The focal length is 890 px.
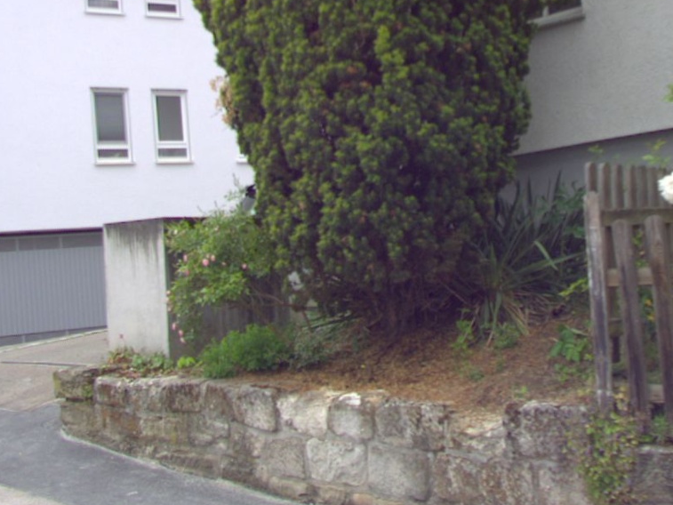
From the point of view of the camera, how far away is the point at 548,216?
5.26m

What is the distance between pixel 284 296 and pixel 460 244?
1.13 metres

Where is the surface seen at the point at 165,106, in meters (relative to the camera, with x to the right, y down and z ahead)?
(-3.46, -2.90, 18.14)

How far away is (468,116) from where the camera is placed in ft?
15.2

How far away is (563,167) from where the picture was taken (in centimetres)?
573

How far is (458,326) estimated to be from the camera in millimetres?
5197

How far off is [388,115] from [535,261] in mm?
1626

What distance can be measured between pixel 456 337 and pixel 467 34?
1.64 metres

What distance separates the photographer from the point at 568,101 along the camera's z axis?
18.2 ft

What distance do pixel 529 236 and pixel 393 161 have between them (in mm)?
1449

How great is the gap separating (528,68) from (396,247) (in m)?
1.40

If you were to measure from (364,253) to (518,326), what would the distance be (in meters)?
1.16

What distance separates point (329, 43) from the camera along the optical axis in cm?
429

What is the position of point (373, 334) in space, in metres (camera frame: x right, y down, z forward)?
(0.24, 0.49, 5.46)

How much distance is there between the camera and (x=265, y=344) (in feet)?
20.9

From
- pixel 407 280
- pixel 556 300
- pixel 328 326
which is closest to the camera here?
pixel 407 280

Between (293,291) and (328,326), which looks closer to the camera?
(293,291)

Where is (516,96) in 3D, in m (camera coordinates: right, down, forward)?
(1.00, -0.84, 4.86)

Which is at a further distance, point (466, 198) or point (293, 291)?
point (293, 291)

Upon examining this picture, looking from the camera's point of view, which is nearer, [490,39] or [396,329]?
[490,39]

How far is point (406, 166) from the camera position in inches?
170

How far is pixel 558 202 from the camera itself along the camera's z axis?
5741 mm

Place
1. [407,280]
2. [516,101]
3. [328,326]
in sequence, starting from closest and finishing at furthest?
[407,280] → [516,101] → [328,326]
